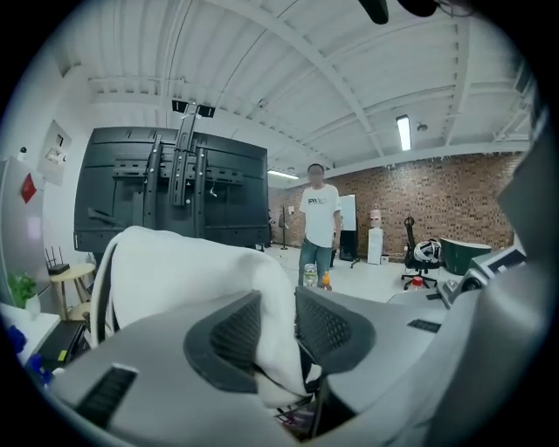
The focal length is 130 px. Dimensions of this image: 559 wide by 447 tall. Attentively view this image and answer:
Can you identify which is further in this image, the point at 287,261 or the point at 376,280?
the point at 287,261

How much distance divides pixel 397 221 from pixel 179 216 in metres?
4.246

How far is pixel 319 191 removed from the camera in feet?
4.894

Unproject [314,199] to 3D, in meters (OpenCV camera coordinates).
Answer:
(0.396, -0.259, 1.515)

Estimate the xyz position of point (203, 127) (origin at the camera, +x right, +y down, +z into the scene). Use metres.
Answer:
(-1.603, -1.941, 2.152)

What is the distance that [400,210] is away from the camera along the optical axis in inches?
108.05

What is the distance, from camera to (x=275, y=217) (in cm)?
544.6

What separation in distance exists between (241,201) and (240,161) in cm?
28.0

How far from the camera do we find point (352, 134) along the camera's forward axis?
2.539 metres

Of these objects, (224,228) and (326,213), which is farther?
(326,213)

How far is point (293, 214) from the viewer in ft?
16.719

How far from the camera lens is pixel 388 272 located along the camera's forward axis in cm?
228.2

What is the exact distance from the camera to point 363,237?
3.549 m

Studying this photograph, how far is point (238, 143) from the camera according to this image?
0.824m

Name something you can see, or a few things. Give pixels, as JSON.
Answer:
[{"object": "white bag fabric", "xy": [276, 349]}]

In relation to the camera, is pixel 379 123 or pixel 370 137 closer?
pixel 379 123

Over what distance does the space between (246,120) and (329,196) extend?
2.150 meters

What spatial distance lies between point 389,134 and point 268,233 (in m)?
3.617
